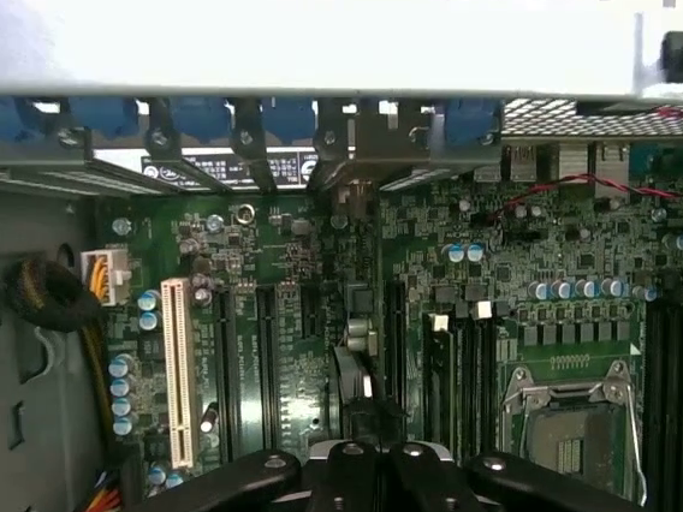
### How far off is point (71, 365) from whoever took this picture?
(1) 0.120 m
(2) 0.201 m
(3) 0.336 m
(2) 0.201 m

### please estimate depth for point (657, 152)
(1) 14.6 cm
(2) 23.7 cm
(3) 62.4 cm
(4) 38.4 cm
(2) 23.7 cm

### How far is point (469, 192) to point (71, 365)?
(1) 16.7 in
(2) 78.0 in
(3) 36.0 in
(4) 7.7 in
(4) 7.7 in

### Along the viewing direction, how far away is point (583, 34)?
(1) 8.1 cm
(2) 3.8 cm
(1) 8.1 cm

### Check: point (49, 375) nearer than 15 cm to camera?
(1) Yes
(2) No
(2) No

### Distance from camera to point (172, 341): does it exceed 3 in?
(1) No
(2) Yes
(2) Yes

